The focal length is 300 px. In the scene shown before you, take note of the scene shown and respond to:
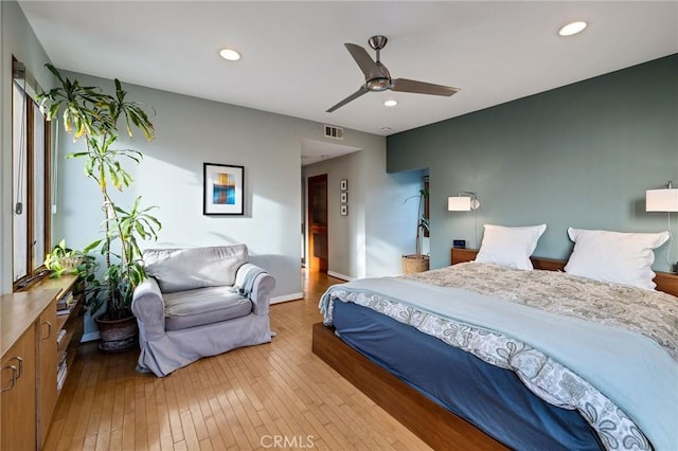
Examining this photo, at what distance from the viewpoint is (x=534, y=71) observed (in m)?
2.95

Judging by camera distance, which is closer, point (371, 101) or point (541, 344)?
point (541, 344)

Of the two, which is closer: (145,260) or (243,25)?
(243,25)

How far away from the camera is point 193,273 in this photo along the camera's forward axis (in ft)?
10.3

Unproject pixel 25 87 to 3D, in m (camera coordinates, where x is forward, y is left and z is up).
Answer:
(2.20, 2.26, 1.00)

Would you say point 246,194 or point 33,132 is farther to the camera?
point 246,194

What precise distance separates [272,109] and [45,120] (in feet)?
7.44

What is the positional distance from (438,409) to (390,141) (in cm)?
455

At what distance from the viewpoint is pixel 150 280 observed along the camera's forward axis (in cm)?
285

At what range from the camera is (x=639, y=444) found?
104cm

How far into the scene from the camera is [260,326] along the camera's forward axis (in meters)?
2.95

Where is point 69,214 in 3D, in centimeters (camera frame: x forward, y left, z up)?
(294, 261, 11)

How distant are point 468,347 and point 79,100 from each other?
394 centimetres

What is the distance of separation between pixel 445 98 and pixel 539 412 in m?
3.35

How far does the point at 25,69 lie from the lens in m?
2.15

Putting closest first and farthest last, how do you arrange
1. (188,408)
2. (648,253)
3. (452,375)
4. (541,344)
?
(541,344)
(452,375)
(188,408)
(648,253)

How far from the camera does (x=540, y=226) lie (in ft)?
11.3

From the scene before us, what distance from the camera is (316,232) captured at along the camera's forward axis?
6770mm

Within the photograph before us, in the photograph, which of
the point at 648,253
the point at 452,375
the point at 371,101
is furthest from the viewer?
the point at 371,101

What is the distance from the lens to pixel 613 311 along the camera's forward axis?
182cm

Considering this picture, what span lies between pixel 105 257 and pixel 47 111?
4.61ft

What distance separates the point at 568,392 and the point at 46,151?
400 cm

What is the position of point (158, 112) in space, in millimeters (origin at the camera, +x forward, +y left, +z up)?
(3385, 2008, 1254)
